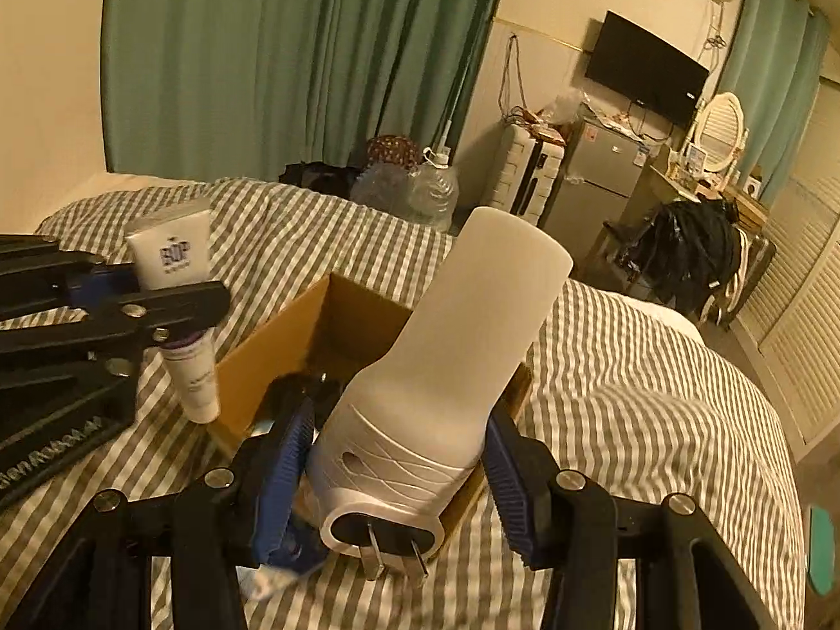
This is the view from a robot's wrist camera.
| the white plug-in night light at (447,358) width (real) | 3.4 cm |
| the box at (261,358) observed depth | 34.2 cm |
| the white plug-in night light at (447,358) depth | 9.6 cm |
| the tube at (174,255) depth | 12.4 cm |
